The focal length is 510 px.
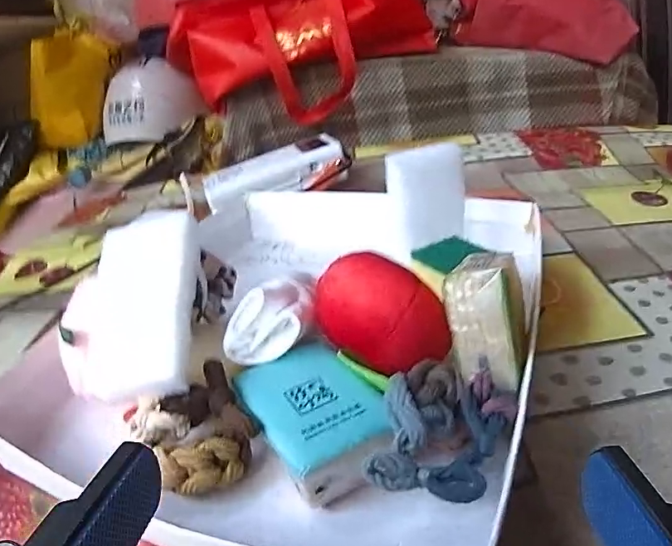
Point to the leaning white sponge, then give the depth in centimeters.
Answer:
(145,317), 21.7 centimeters

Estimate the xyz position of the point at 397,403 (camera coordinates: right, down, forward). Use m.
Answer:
(0.023, 0.048, 0.184)

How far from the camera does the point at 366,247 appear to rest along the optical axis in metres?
0.401

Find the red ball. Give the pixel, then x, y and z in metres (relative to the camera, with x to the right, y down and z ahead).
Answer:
(383,313), at (0.020, 0.017, 0.218)

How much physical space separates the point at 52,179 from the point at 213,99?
0.346 meters

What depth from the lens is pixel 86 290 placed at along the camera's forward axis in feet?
0.842

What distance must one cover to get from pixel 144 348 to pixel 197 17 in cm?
68.7

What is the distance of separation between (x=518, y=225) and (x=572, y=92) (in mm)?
502

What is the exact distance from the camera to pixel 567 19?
0.669 m

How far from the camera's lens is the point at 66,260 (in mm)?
475

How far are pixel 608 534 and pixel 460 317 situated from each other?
12.1cm

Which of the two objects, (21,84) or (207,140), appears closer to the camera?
(207,140)

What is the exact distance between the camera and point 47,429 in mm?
235

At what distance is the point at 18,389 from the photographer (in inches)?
9.04

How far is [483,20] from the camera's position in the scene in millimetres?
754

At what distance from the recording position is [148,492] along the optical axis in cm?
9.8

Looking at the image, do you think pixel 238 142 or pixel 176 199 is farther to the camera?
pixel 238 142

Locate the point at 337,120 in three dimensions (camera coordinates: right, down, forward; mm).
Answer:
(0, -238, 775)
